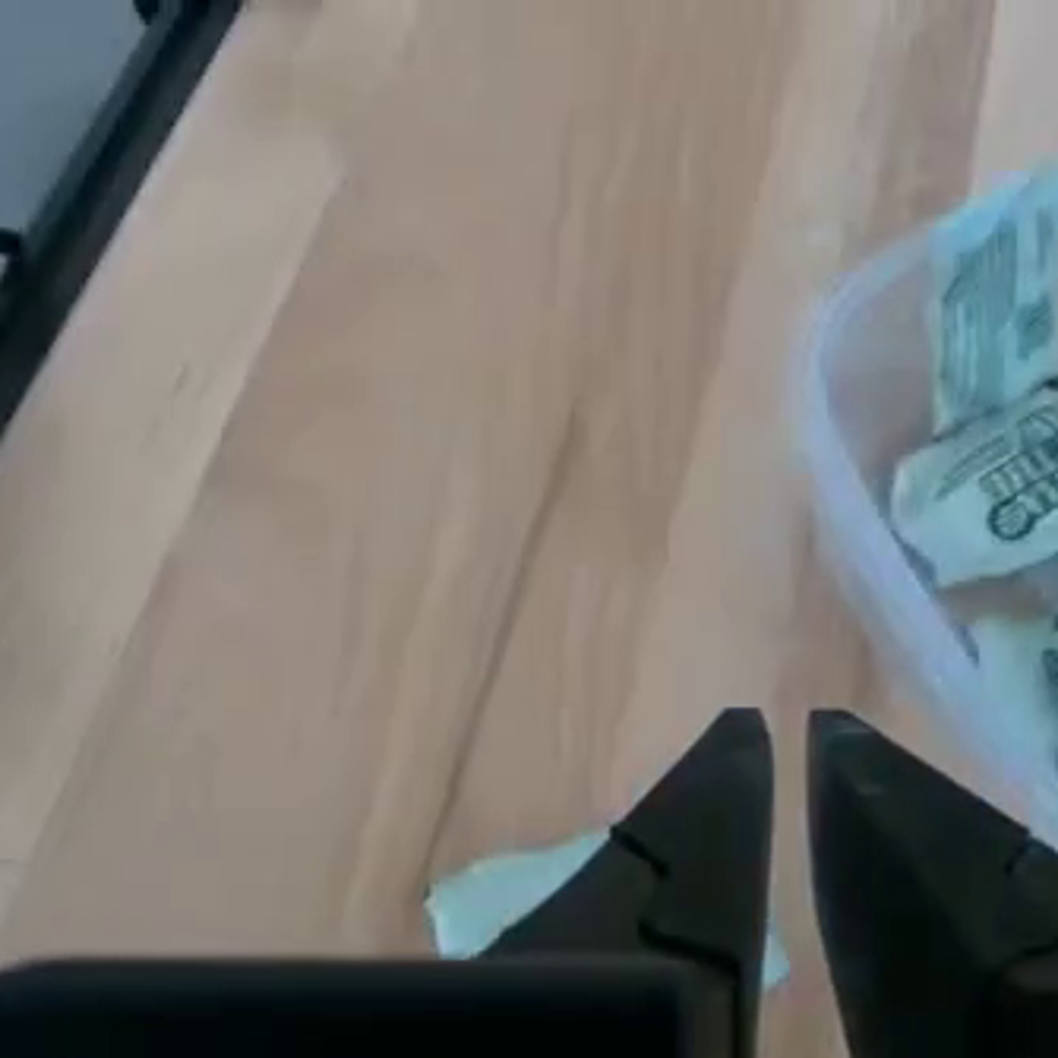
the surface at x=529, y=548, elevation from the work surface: 0.0 cm
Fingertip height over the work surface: 6.9 cm
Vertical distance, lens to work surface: 17.7 cm
